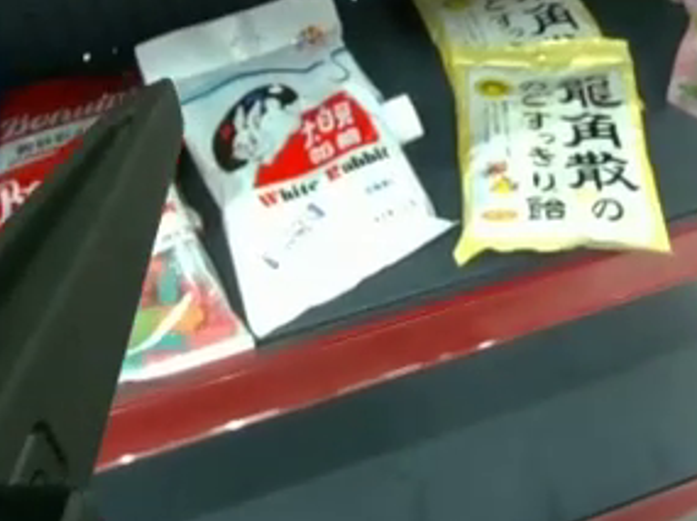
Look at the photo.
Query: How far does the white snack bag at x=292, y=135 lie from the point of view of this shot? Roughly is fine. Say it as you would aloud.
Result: Five hundred nine millimetres.
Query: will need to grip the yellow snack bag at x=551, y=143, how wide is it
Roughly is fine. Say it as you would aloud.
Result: One hundred twenty-two millimetres.
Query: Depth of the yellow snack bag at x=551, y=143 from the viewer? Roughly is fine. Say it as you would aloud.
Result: Five hundred thirty millimetres.
